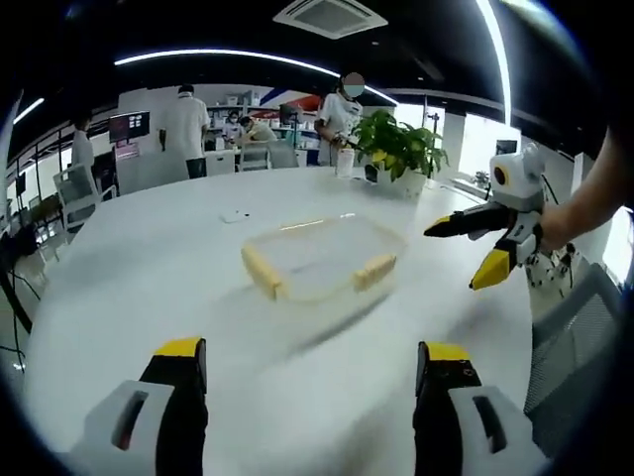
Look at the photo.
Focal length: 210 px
The distance from the camera to the point at column 455, row 263 comes out to 34.5 centimetres.
The distance from the point at column 136, row 265 to the point at column 183, row 286 is 12.7 centimetres.
From the viewpoint of this photo, the point at column 183, row 286 is 23.4 centimetres away.
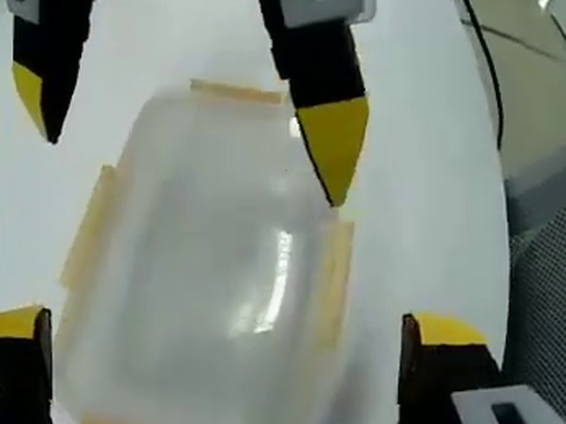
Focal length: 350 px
The distance from the camera to the container at column 211, row 282 comes out to 20.4 centimetres.
The distance from the container at column 211, row 282 to the point at column 240, row 411 is 8.2 centimetres.
From the viewpoint of this photo, the point at column 296, row 273 is 21.0 centimetres away.
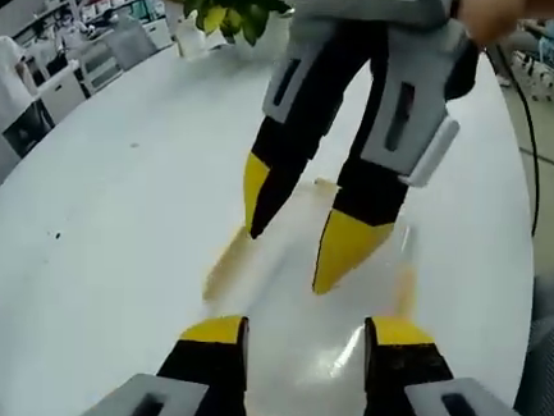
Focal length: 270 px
The distance from the camera to the white tabletop at column 96, row 247 comes out to 29.9 centimetres.
The distance from the yellow latches at column 225, row 260 to the white tabletop at column 96, row 247 is 19.6 centimetres.
From the viewpoint of this photo, the yellow latches at column 225, row 260 are 25.6 centimetres away.
